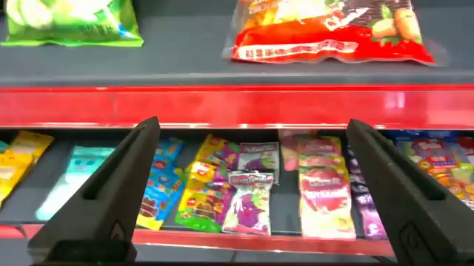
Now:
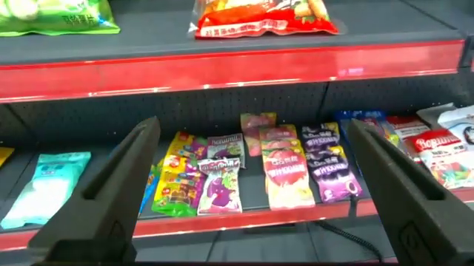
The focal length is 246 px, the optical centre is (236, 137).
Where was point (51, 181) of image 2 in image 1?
[82, 176]
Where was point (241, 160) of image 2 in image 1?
[275, 175]
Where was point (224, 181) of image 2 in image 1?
[253, 198]
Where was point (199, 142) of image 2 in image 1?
[231, 148]
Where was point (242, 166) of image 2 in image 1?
[275, 182]
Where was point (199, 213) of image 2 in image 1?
[224, 230]
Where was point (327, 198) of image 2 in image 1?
[372, 233]
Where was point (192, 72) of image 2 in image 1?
[223, 108]
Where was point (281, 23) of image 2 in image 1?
[350, 45]
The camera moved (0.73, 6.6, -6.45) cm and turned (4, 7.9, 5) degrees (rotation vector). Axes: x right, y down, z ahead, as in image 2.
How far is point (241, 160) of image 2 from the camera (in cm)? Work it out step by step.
In image 1: (275, 175)
Lens distortion: small
With the camera's turn undone = (275, 175) rotated by (-4, -7.9, -5) degrees = (245, 190)
Parallax in y = 190 - 160 = 30 px
Pixels from centre = 190 - 137 = 53 px
Depth = (focal length * move down - pixels from centre * move ahead) / parallax = (246 * 6.6 - 53 * (-6.45)) / 30 = (1623.6 - (-341.85)) / 30 = 1965.45 / 30 = 65.5 cm
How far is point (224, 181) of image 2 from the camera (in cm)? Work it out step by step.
In image 1: (253, 198)
Lens distortion: small
With the camera's turn undone = (253, 198) rotated by (-4, -7.9, -5) degrees = (225, 216)
Parallax in y = 216 - 181 = 35 px
Pixels from centre = 216 - 137 = 79 px
Depth = (focal length * move down - pixels from centre * move ahead) / parallax = (246 * 6.6 - 79 * (-6.45)) / 35 = (1623.6 - (-509.55)) / 35 = 2133.15 / 35 = 60.9 cm
